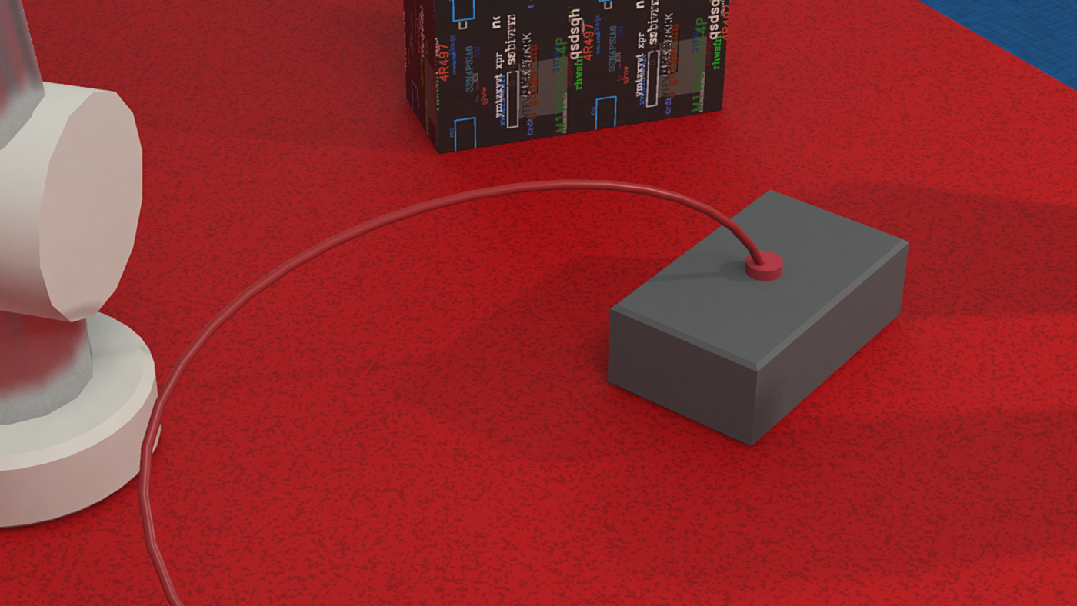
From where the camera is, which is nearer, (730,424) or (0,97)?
(0,97)

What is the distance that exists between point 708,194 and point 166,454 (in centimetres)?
31.4

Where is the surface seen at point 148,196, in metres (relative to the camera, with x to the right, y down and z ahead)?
(-0.190, -0.052, 1.011)

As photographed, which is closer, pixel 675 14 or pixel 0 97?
pixel 0 97

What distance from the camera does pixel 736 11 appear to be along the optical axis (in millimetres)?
1188

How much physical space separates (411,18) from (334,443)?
0.944 feet

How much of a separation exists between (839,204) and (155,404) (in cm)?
42.1

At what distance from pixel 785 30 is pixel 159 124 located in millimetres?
354

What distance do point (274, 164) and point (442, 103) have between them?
90 mm

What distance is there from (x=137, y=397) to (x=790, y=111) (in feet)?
1.380

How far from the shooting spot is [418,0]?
1031 mm

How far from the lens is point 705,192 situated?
40.09 inches

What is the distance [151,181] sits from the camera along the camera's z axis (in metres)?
1.022

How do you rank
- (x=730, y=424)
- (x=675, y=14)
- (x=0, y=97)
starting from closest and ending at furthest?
1. (x=0, y=97)
2. (x=730, y=424)
3. (x=675, y=14)

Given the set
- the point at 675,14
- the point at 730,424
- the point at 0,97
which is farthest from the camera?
the point at 675,14

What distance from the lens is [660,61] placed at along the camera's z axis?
3.475 feet

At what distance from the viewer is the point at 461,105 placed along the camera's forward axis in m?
1.036

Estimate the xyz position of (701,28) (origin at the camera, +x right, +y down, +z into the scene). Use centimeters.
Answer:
(8.3, -14.0, 105.6)

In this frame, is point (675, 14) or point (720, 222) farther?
point (675, 14)

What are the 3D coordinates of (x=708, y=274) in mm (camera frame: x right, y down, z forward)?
(72, -12, 881)

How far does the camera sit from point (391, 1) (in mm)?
1194

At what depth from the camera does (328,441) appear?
0.850 metres

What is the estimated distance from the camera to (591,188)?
805 millimetres
